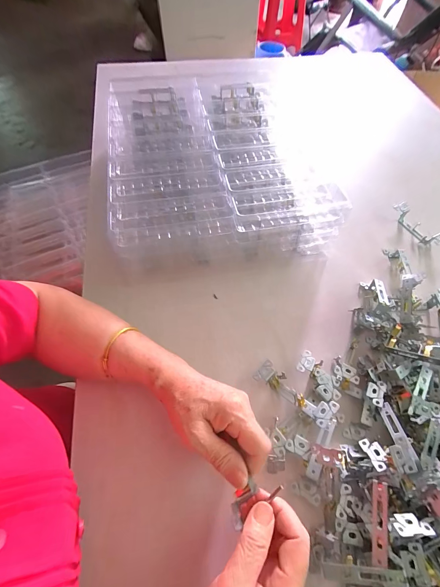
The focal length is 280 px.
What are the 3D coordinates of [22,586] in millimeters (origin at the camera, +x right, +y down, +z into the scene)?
(-125, 187, 174)

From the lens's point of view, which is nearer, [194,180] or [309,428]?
[309,428]

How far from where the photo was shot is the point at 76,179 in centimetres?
85.2

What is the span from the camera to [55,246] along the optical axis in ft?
2.422

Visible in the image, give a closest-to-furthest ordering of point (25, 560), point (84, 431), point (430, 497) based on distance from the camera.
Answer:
point (25, 560)
point (430, 497)
point (84, 431)

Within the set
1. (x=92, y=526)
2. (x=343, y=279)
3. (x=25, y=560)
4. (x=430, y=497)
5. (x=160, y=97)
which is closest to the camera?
(x=25, y=560)

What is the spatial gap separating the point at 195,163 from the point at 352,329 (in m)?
0.371

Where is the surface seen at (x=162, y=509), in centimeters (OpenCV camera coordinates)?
(-6.2, 23.5, 29.2)

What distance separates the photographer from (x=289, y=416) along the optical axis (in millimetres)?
338

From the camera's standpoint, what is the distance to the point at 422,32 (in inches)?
68.14

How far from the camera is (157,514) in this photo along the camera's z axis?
0.949 ft

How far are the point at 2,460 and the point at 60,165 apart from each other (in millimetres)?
877

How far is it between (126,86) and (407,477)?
751 mm

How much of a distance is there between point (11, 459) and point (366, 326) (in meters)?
0.415

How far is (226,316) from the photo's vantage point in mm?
426

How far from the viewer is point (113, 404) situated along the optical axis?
342 mm

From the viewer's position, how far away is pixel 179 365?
0.311 m

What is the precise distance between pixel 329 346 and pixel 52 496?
1.156 feet

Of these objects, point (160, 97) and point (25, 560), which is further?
point (160, 97)

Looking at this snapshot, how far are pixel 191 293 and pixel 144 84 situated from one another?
45.7cm

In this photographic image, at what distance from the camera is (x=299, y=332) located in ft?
1.330

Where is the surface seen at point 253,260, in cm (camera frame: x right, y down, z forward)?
(5.6, -5.2, 45.4)
